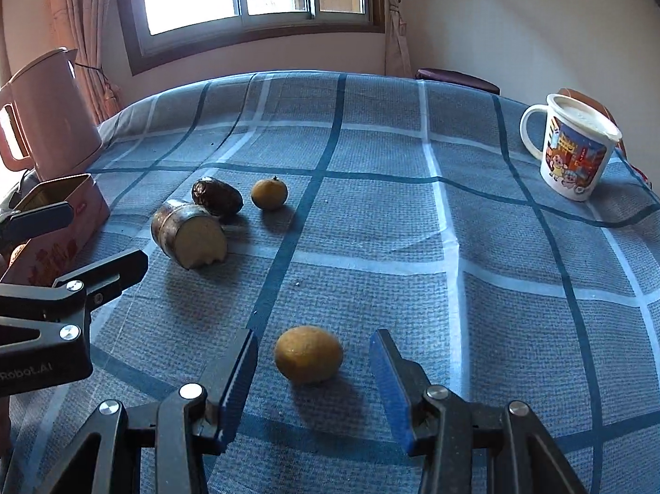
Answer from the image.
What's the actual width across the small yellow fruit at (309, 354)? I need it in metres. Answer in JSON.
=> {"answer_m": 0.029}
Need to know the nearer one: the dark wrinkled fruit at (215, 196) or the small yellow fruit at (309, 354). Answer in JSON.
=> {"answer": "small yellow fruit"}
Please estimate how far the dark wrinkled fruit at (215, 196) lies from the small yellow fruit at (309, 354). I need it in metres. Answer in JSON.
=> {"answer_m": 0.129}
